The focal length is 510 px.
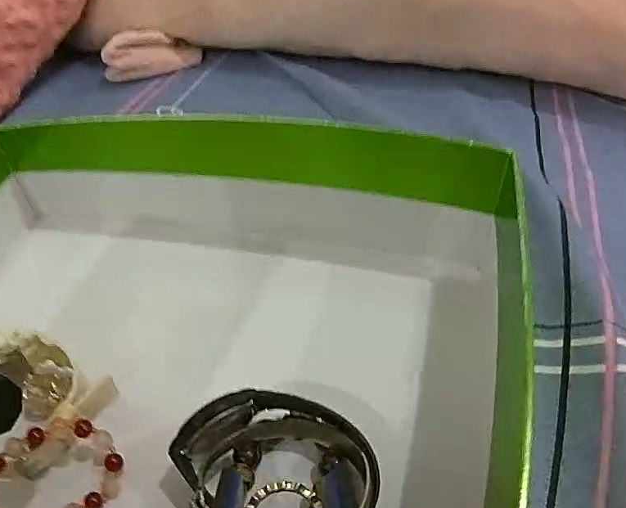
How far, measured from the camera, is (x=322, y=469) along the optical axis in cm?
17.4

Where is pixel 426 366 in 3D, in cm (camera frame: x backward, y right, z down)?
(-20.8, 4.9, 4.7)

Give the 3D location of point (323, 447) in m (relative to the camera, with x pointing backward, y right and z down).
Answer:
(-0.176, 0.004, 0.071)

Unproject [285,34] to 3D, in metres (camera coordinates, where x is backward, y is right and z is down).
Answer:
(-0.394, -0.021, -0.185)

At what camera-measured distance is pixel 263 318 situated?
230 millimetres

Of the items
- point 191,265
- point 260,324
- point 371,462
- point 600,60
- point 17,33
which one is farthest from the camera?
point 17,33

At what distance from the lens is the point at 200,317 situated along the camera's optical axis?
23.2 centimetres

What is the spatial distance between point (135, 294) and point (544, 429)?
203 mm

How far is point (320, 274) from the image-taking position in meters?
0.247

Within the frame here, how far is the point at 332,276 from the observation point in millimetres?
246

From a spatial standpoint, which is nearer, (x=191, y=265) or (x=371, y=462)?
(x=371, y=462)

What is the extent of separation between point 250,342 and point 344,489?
12.1 centimetres

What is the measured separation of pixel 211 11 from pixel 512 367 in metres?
0.383

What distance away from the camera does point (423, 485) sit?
0.171m

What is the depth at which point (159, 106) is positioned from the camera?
1.275ft

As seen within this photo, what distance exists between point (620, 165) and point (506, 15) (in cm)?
13.7

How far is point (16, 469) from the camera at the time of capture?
6.36 inches

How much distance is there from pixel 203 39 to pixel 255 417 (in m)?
0.361

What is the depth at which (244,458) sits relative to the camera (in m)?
0.173

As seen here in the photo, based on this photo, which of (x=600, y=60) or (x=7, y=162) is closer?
(x=7, y=162)

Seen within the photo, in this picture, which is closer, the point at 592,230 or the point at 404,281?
the point at 404,281

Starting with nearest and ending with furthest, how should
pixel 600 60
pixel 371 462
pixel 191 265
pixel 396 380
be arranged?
pixel 371 462 < pixel 396 380 < pixel 191 265 < pixel 600 60

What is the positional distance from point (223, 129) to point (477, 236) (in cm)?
12.4
